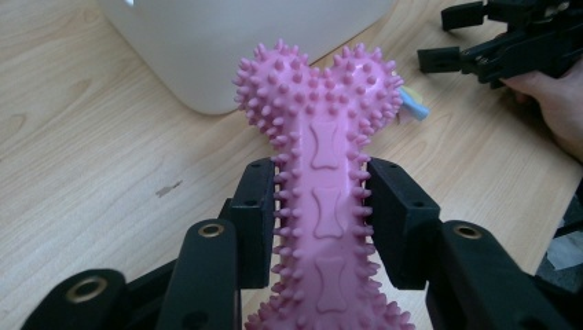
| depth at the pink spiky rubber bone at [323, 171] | 3.2 inches. |
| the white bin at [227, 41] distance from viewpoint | 6.9 inches. |
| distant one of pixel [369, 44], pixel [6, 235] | Pixel [369, 44]. |
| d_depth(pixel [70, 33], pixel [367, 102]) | 6.3 inches. |
